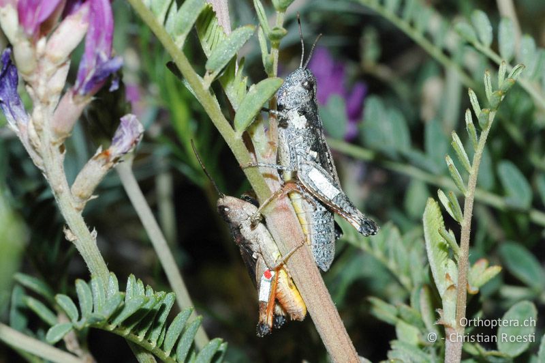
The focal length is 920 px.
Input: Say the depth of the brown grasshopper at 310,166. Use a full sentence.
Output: The distance from the camera to the brown grasshopper at 310,166 is 10cm.
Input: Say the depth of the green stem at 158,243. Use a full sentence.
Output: The distance from the camera to the green stem at 158,243 is 9cm.
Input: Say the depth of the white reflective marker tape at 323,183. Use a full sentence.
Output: The distance from the camera to the white reflective marker tape at 323,183 is 10cm.
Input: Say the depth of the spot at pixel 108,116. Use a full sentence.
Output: The distance from the camera to the spot at pixel 108,116 is 8cm.
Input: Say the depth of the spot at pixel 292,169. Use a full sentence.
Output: The distance from the camera to the spot at pixel 292,169 is 9cm.
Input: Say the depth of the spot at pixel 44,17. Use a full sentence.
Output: The distance from the camera to the spot at pixel 44,17 is 7cm.
